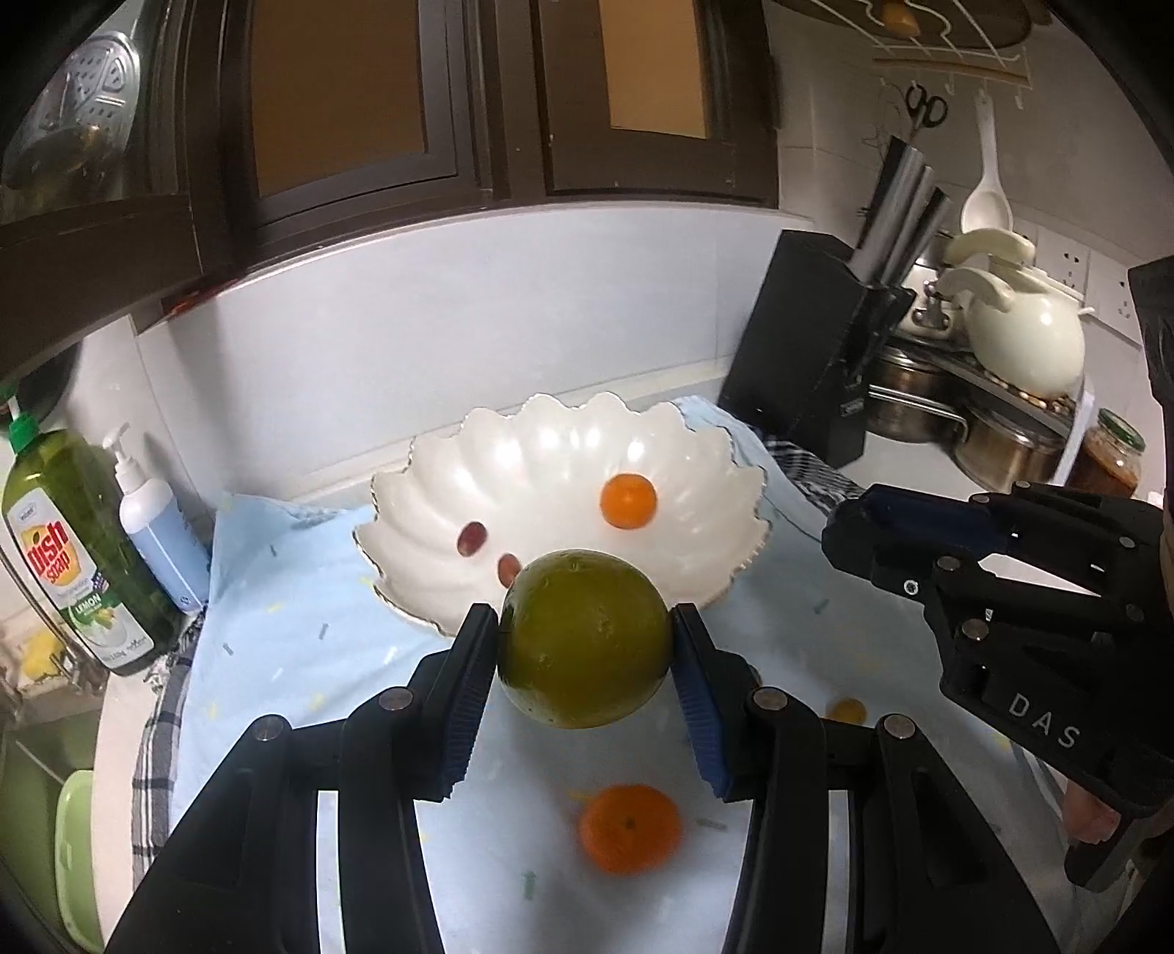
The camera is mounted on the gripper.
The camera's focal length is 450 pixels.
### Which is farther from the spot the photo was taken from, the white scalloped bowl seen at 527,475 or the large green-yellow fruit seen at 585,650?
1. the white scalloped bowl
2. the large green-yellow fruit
1

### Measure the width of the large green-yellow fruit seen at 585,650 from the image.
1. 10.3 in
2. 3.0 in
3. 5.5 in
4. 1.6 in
4

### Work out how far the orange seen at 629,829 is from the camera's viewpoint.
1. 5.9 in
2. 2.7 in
1

